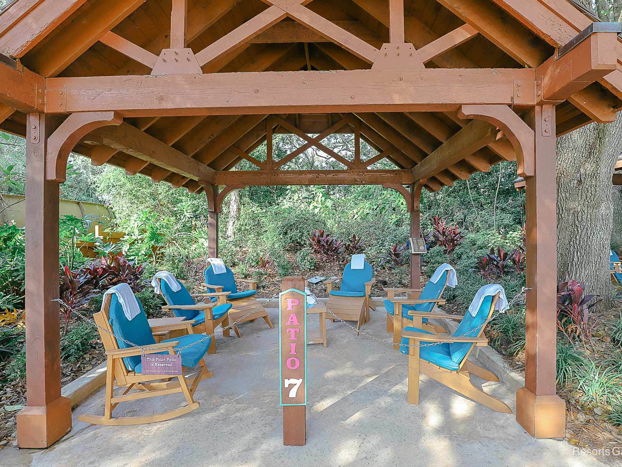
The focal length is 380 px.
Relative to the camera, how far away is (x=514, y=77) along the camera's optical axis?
2679mm

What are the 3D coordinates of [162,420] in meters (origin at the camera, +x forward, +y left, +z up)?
(2.76, 1.09, -1.37)

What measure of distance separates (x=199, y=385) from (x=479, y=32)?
12.1 ft

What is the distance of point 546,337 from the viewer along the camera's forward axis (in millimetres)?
2638

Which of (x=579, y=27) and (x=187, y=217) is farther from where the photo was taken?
(x=187, y=217)

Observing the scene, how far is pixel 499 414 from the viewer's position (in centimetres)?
285

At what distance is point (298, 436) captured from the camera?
2.42m

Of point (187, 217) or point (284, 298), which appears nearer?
point (284, 298)

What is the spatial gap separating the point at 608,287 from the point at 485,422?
2.96 meters

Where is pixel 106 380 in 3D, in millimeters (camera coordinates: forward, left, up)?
(2832, 1544, -1112)

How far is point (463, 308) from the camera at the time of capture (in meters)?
5.89

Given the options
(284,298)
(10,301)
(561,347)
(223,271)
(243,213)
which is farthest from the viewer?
(243,213)

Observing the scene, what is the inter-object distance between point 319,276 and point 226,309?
4263mm

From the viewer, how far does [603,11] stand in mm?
5881

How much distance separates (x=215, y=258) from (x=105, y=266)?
159 cm

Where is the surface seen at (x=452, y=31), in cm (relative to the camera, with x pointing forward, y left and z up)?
(272, -102, 145)

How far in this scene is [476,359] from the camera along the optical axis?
410 cm

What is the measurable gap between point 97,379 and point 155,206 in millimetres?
8716

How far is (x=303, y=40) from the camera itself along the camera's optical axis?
164 inches

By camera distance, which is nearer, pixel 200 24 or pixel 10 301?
pixel 200 24

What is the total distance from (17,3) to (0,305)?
3.08 m

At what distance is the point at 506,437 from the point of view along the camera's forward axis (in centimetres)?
253

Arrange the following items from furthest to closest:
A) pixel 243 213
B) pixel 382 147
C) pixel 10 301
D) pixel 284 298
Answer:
pixel 243 213, pixel 382 147, pixel 10 301, pixel 284 298
